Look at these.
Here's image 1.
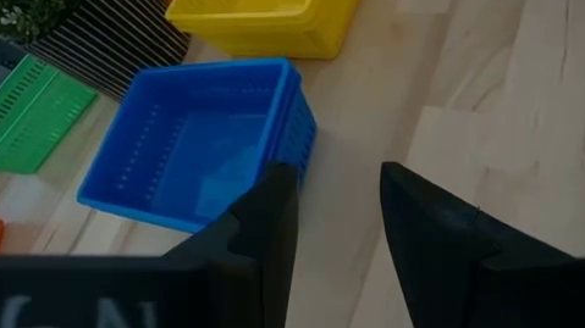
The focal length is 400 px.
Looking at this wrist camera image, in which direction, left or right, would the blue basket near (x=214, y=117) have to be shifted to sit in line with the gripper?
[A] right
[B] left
A
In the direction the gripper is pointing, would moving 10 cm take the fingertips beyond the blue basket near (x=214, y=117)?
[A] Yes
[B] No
B
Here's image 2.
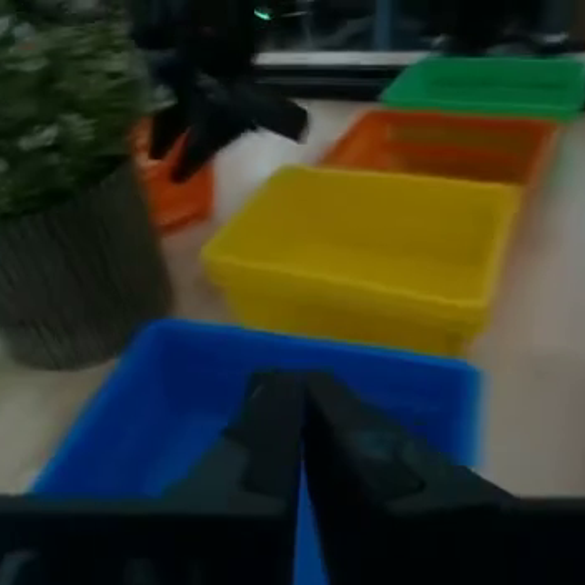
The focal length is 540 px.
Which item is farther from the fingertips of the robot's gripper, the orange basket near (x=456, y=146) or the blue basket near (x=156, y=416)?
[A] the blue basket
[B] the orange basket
B
